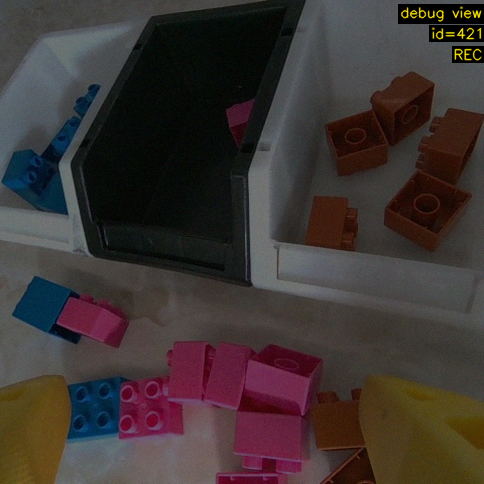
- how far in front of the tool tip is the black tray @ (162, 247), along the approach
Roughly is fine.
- 155 millimetres
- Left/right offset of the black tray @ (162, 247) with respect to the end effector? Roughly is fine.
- 31 millimetres to the left
